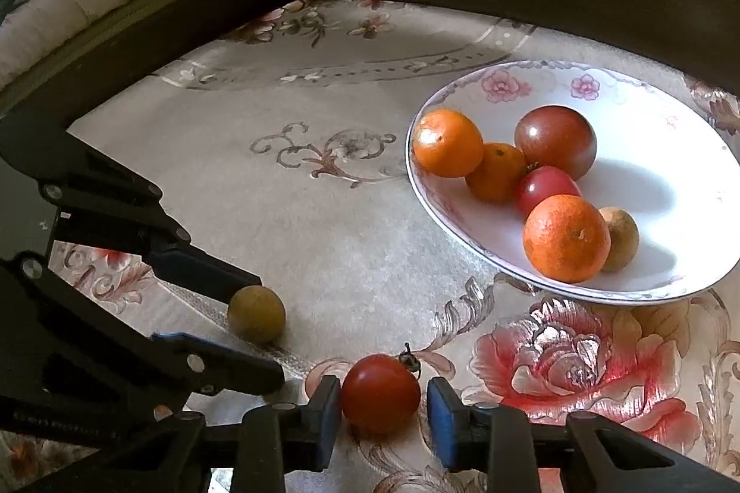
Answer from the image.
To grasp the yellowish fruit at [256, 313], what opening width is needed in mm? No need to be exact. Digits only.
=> 27
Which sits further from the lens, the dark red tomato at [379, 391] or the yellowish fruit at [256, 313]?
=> yellowish fruit
